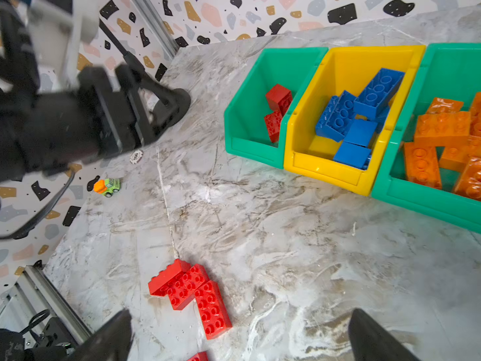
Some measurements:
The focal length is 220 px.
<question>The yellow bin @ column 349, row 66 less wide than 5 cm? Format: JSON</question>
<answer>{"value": false}</answer>
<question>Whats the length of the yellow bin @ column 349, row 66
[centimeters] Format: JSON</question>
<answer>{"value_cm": 18.3}</answer>
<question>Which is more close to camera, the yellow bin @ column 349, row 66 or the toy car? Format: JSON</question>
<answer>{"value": "yellow bin"}</answer>
